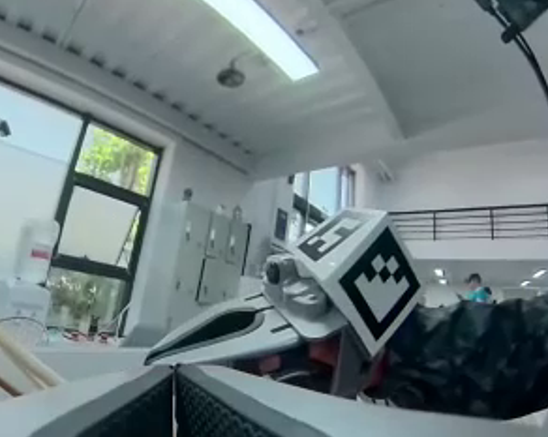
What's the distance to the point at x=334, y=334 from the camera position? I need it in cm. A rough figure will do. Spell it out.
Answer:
seventeen centimetres
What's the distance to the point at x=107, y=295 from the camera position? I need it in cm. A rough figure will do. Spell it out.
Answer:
two hundred sixty-nine centimetres
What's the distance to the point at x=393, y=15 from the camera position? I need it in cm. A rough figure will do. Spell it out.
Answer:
one hundred seventy-seven centimetres
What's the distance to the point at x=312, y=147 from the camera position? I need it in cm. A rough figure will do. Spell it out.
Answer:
three hundred forty-six centimetres
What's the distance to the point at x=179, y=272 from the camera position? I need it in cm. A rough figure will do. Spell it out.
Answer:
two hundred fifty-one centimetres
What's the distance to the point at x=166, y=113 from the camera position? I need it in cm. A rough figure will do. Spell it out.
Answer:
two hundred eighty-four centimetres
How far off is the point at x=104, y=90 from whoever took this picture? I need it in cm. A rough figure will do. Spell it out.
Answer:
two hundred twenty-five centimetres
